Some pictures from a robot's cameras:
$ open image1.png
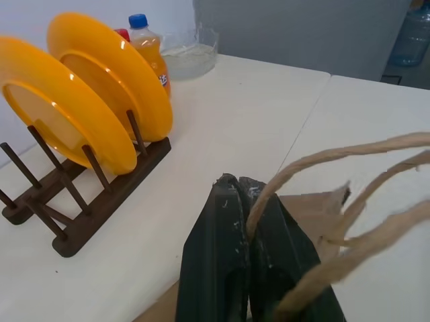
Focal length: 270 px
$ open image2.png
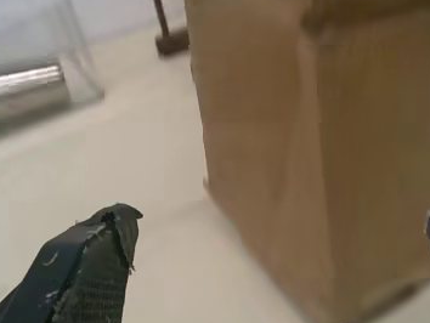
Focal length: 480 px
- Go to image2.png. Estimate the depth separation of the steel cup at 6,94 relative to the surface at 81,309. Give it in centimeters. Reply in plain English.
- My estimate is 35.5 cm.
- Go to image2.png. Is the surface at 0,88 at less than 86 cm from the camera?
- Yes.
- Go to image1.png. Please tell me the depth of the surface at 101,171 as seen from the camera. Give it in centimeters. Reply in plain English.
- Approximately 32.0 cm.
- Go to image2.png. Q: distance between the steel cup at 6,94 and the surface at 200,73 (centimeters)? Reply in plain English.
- 25.9 cm
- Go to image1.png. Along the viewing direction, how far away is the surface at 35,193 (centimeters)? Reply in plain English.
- The surface at 35,193 sits about 35.0 cm away.
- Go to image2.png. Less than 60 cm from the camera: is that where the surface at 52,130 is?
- Yes.
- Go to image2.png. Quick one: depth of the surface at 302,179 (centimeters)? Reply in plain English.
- Close to 17.0 cm.
